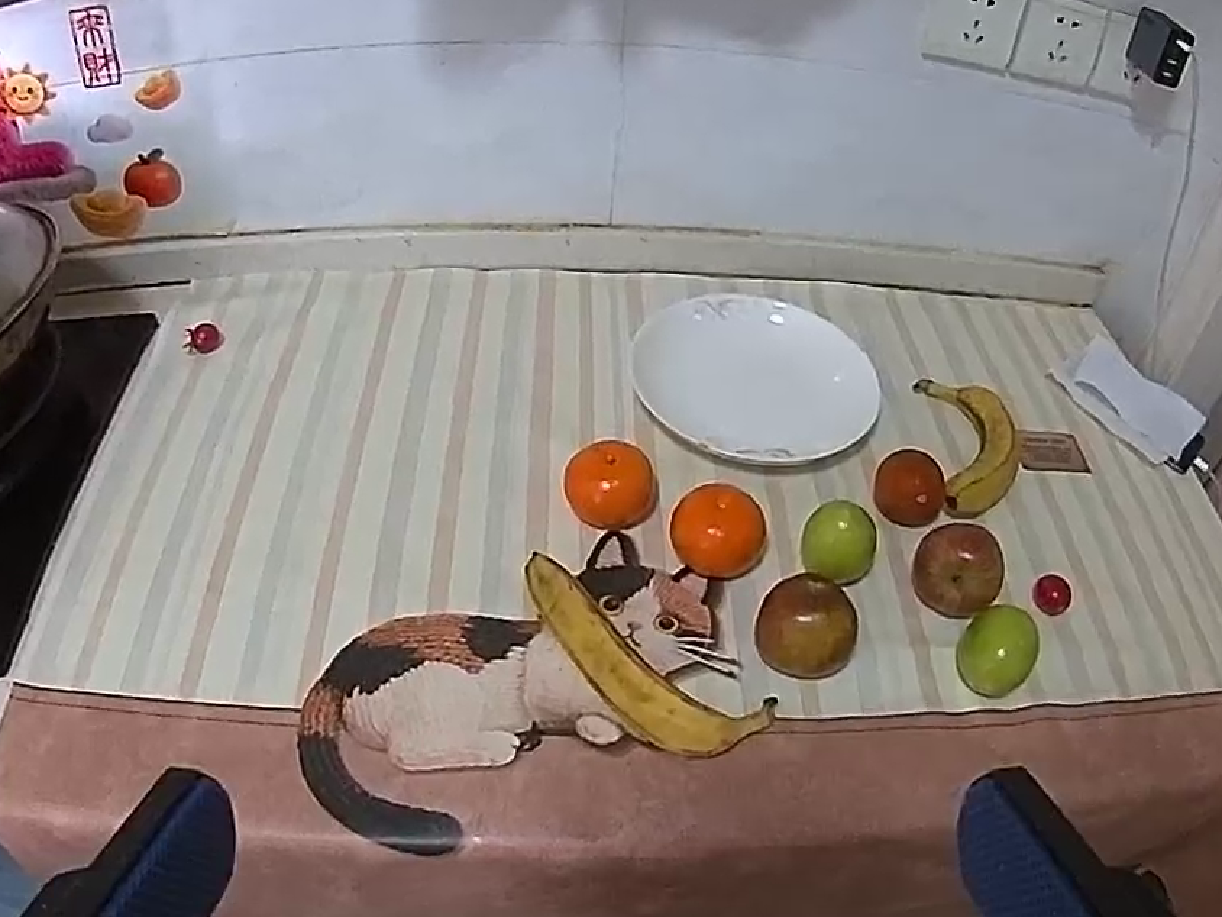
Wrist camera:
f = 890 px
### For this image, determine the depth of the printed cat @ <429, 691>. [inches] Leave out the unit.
21.1

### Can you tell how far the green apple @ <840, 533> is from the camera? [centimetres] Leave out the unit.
57.5

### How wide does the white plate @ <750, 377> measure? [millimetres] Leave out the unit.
205

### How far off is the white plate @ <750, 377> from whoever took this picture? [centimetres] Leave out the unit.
73.5

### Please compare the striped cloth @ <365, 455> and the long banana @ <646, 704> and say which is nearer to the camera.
long banana

